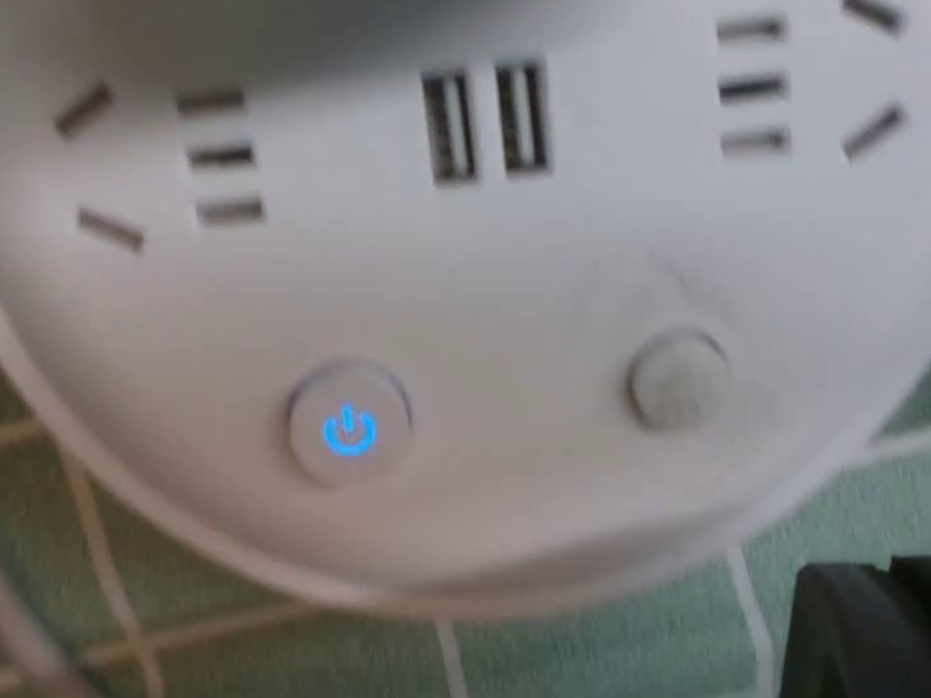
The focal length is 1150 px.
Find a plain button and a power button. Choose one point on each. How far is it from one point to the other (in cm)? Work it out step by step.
Plain button: at (678, 378), depth ≈ 14.6 cm
Power button: at (348, 432), depth ≈ 14.3 cm
Offset across the image ≈ 4.2 cm
Depth offset = 14.6 − 14.3 = 0.3 cm
Distance = √(offset across the image² + depth offset²) = √(4.2² + 0.3²) = 4.2 cm
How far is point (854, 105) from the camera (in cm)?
14.0
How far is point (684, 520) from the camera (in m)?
0.155
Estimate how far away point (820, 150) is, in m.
0.141
